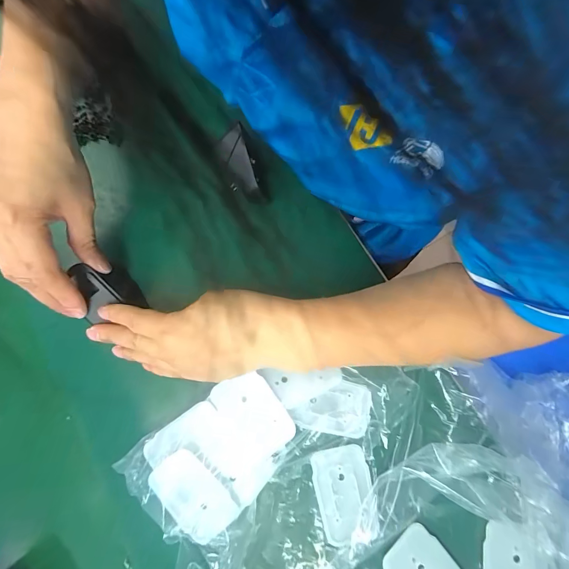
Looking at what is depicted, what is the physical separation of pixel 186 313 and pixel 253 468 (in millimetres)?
140

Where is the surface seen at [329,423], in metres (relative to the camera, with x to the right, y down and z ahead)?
(0.037, 0.115, 0.259)

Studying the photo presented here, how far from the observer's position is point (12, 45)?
0.214 metres

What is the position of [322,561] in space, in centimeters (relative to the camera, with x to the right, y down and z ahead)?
(2.9, 21.5, 24.1)

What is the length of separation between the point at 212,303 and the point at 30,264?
12.5 cm

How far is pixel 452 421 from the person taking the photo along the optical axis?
0.256 metres

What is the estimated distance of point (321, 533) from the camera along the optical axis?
0.245 m

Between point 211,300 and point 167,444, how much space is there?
0.131 m

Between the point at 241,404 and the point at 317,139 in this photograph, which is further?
the point at 241,404

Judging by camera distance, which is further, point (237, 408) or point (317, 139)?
point (237, 408)

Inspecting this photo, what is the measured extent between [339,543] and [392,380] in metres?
0.132

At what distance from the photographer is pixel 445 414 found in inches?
10.16

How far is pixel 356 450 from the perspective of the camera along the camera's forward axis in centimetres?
25.8

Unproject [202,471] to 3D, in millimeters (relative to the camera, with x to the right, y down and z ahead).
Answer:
(-65, 148, 246)

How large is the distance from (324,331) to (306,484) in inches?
5.39

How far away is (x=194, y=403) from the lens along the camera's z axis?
0.259 m

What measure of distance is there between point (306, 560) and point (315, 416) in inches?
4.18

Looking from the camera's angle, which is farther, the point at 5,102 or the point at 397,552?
the point at 397,552

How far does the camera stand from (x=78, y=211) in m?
0.231

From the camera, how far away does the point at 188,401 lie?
0.264m

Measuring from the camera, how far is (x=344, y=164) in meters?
0.214
